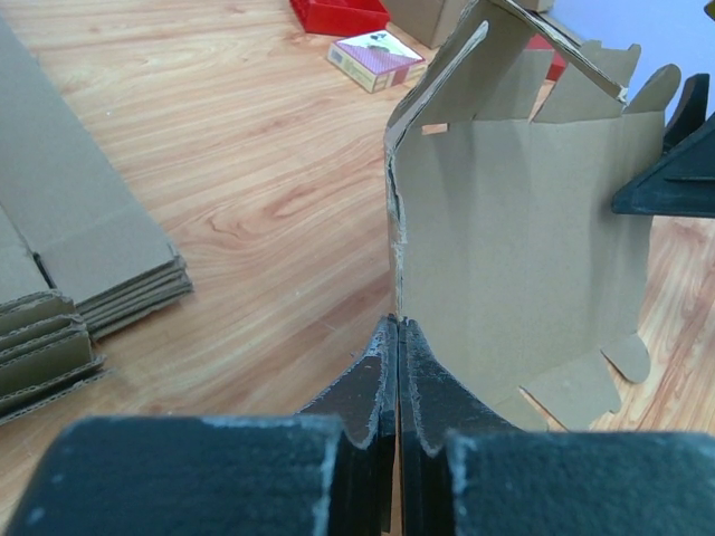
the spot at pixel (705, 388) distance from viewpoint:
14 inches
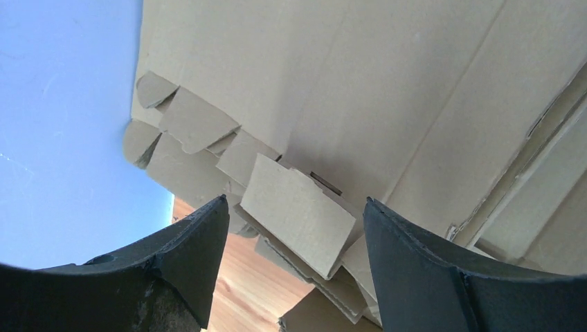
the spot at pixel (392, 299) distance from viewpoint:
4 inches
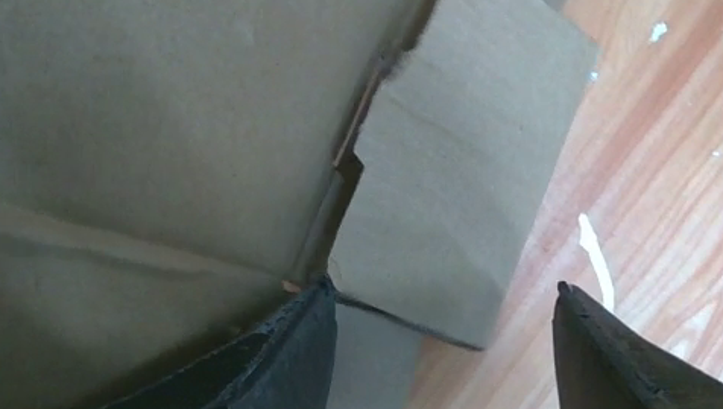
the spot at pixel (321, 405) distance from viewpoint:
5 inches
